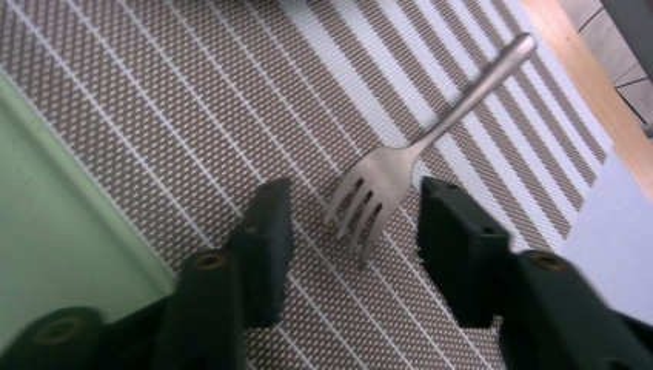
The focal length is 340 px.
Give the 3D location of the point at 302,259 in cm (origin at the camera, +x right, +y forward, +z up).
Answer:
(-0.8, 10.9, -2.4)

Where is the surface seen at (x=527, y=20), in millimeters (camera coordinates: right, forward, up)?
(121, 200, 98)

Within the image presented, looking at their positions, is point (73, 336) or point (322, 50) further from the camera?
point (322, 50)

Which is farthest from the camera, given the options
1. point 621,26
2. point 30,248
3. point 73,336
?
point 621,26

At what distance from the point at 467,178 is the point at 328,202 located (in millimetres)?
70

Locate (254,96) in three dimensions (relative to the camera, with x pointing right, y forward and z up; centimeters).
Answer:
(-2.4, 11.4, 3.0)

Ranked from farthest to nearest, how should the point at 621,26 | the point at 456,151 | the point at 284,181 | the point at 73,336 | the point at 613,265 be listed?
the point at 621,26, the point at 613,265, the point at 456,151, the point at 284,181, the point at 73,336

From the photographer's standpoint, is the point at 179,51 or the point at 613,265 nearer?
the point at 179,51

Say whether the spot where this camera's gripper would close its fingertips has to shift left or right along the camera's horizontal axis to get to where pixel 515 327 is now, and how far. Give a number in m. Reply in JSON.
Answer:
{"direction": "right", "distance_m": 0.030}

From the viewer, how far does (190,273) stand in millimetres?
60

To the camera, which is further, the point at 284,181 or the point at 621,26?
the point at 621,26

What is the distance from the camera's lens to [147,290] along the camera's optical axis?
85mm

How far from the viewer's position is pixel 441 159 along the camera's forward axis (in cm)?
14.4

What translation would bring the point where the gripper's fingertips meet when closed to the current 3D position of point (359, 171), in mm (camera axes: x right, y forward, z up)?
(4, 12, 11)

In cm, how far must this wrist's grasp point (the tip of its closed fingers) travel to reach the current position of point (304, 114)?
3.7

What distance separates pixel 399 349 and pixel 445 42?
5.46 inches

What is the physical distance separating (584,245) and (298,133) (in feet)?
0.540

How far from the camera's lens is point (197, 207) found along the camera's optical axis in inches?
3.91

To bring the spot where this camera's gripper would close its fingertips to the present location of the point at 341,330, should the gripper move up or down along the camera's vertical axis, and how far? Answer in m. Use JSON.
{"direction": "down", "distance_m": 0.041}

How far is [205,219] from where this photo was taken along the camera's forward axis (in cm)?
9.9

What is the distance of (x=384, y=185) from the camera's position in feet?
0.416

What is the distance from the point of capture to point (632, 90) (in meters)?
1.928

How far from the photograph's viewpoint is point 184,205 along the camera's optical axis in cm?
9.8

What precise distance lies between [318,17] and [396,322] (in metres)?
0.120

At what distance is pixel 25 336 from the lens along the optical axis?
0.050m

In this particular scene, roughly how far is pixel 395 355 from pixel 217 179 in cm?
8.4

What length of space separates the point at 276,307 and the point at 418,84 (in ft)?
0.382
